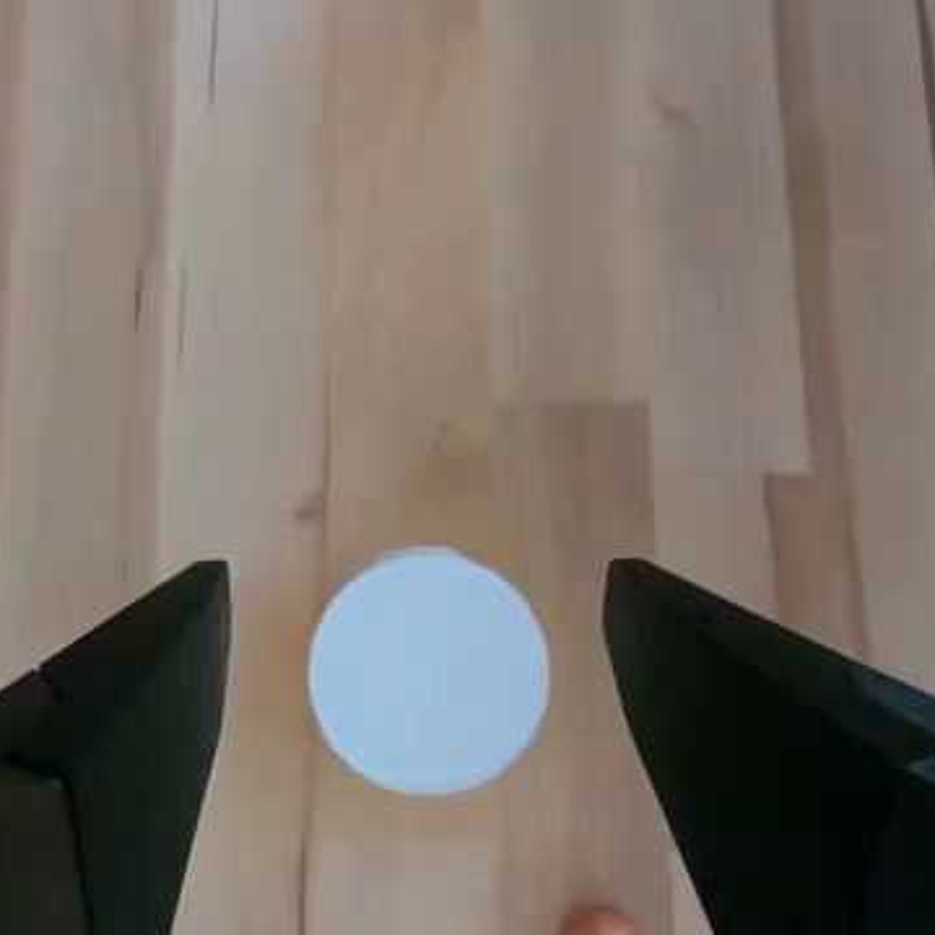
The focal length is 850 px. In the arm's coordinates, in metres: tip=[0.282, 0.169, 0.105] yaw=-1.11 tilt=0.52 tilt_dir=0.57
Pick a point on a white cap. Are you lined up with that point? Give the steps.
White cap: at (429, 650)
Going straight down, the gripper lands at: (428, 605)
Gap right in the picture ≈ 0.000 m
Gap up in the picture ≈ -0.008 m
Picture right, in the arm's axes = (cos(yaw), sin(yaw)) = (cos(-1.11), sin(-1.11)) = (0.445, -0.896)
Picture up, in the arm's axes = (-sin(yaw), cos(yaw)) = (0.896, 0.445)
Move = gap right · picture right + gap up · picture up = 0.000 · (0.445, -0.896) + (-0.008) · (0.896, 0.445) = (-0.007, -0.004) m
Goal = tip + move = (0.282, 0.169) + (-0.007, -0.004) = (0.275, 0.165) m
Distance to move = √((-0.007)² + (-0.004)²) = 0.008 m
Lined up (within 0.02 m)? 0.008 < 0.02, so yes
